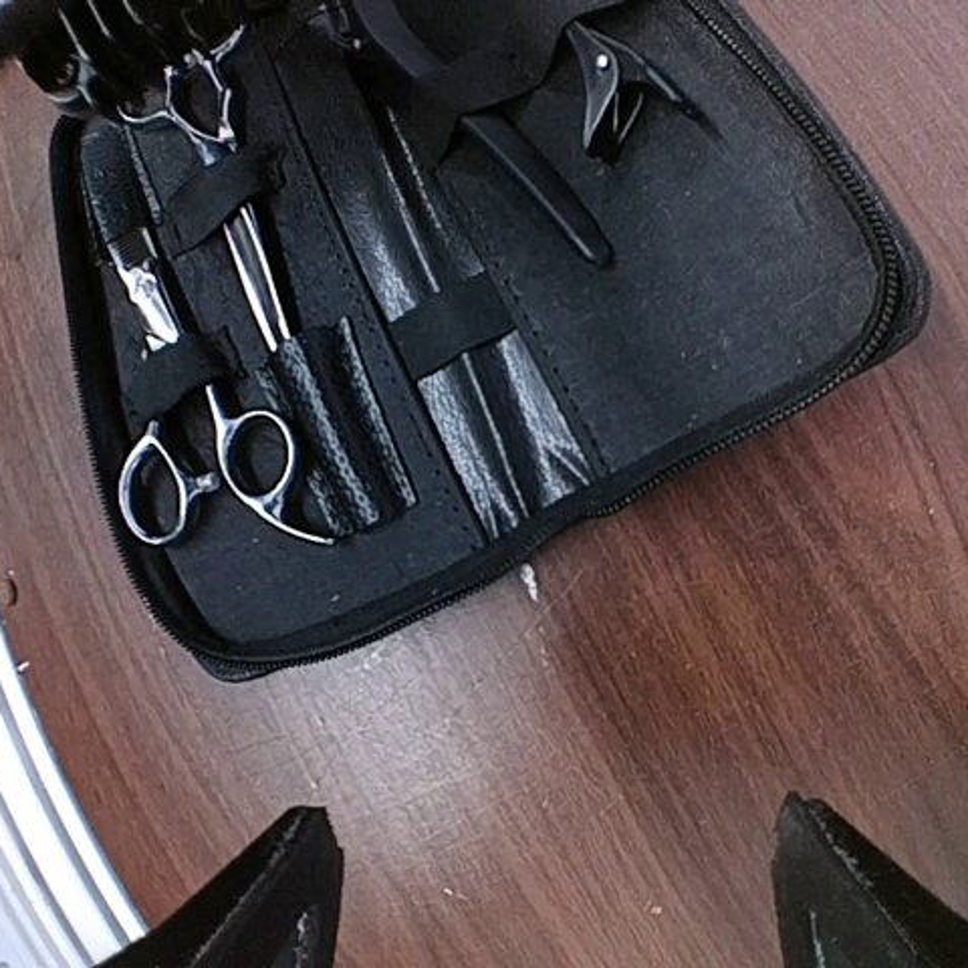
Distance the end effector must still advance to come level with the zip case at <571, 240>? 98 mm
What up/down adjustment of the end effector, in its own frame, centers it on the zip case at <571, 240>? 77 mm up
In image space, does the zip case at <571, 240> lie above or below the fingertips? above
